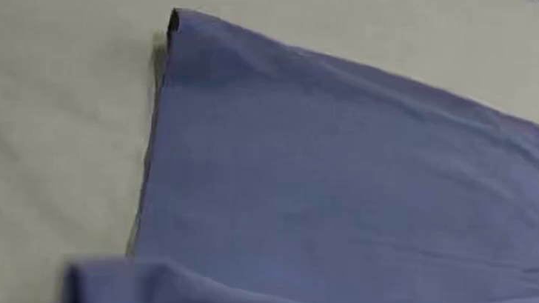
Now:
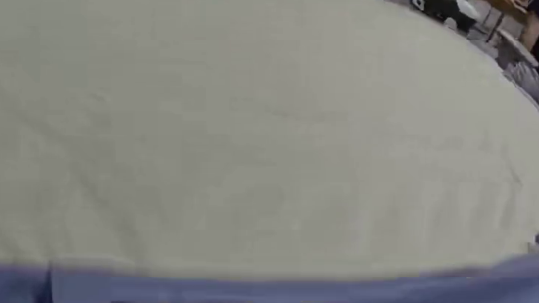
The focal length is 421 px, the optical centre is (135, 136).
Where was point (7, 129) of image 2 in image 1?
[26, 249]
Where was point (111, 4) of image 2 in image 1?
out of view
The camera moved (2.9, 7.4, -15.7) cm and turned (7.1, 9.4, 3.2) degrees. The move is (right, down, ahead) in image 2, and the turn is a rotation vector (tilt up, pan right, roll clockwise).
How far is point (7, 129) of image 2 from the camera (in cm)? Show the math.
In image 1: (26, 249)
Lens distortion: too large to triangulate
Depth ≈ 30.4 cm
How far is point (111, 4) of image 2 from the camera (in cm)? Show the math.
In image 1: out of view, so can't triangulate
Depth ≈ 51.6 cm
